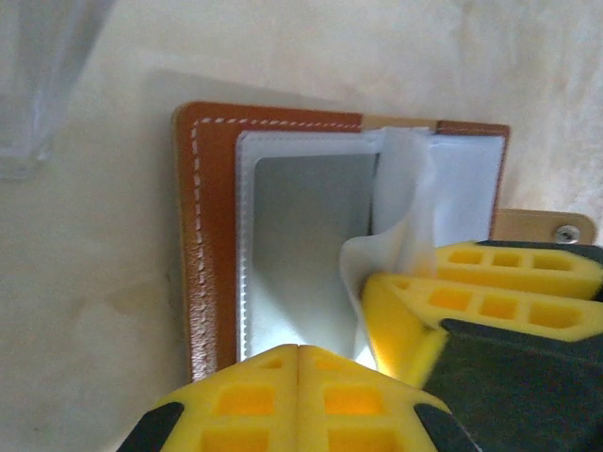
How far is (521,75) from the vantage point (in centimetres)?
18.4

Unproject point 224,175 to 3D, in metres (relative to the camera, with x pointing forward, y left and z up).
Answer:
(0.078, 0.015, 0.011)

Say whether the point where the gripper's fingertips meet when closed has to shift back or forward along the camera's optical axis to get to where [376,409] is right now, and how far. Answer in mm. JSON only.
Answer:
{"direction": "back", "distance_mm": 25}

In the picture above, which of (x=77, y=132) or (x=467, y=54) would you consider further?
(x=467, y=54)

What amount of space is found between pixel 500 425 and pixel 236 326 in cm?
6.5

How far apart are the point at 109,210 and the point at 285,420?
0.165ft

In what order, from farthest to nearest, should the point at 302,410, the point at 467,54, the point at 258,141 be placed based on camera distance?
the point at 467,54, the point at 258,141, the point at 302,410

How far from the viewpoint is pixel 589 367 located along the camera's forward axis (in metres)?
0.070

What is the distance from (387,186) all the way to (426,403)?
0.067 m

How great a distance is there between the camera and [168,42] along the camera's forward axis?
7.2 cm

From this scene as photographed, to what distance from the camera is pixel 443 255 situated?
125 millimetres

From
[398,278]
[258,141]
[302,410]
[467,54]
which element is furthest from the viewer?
[467,54]

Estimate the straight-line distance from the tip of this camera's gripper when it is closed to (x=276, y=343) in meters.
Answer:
0.010

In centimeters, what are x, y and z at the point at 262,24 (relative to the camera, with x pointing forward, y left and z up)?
(8.4, 0.8, 4.7)

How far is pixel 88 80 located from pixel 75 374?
0.186 ft

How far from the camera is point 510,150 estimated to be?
0.194m

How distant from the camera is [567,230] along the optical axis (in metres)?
0.175

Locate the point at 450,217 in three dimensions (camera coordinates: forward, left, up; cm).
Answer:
(14.7, -6.2, 0.5)

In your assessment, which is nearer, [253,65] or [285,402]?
[285,402]

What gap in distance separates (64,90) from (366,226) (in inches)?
3.36

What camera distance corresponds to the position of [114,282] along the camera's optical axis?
2.95 inches

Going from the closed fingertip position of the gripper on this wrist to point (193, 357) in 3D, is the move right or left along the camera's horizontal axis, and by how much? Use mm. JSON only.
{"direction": "left", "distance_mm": 24}

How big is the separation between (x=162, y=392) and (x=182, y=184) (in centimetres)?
5.1

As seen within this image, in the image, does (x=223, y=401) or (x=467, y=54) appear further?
(x=467, y=54)

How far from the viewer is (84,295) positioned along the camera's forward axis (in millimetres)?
72

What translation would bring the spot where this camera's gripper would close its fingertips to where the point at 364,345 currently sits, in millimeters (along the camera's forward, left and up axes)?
(36, -23, -6)

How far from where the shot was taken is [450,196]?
0.471ft
